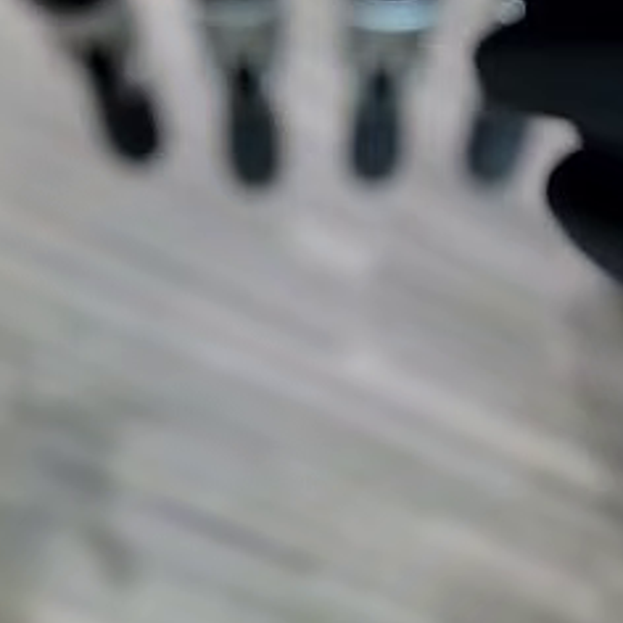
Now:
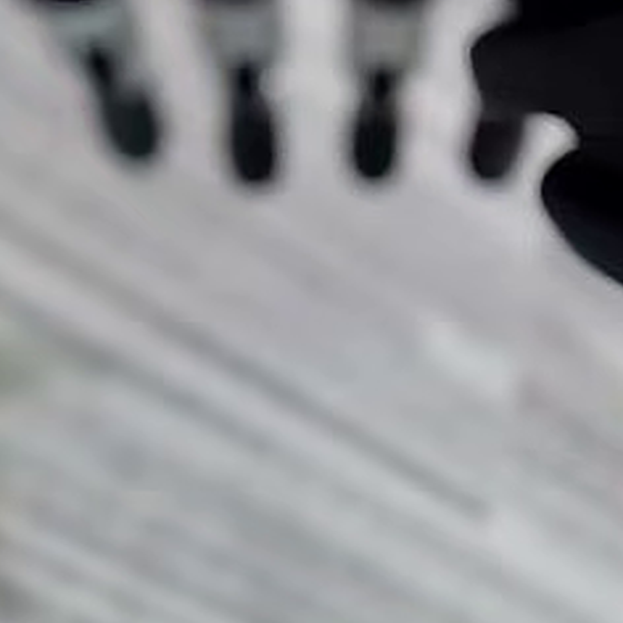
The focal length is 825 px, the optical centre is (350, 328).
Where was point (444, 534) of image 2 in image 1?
[315, 363]
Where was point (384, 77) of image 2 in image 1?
on the gripper
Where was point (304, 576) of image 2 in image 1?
[219, 388]
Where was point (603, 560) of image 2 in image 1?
[436, 377]
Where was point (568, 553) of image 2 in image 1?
[409, 372]
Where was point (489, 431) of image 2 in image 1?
[351, 299]
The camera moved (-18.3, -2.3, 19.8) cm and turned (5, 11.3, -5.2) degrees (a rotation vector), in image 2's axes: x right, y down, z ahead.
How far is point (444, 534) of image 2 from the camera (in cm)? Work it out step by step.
Same point in image 1: (315, 363)
Lens distortion: small
Without the rotation = (315, 363) rotated by (-5, -11.3, 5.2) degrees = (141, 427)
Parallax in x = 141 - 444 = -303 px
Pixels from centre = 141 - 350 = -209 px
Depth = (focal length * move right - pixels from centre * move ahead) / parallax = (825 * (-18.3) - (-209) * 19.8) / (-303) = (-15097.5 - (-4138.2)) / (-303) = -10959.3 / (-303) = 36.2 cm
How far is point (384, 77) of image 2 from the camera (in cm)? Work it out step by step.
Same point in image 1: it moves with the camera, so can't triangulate
Estimated depth ~ 20.0 cm
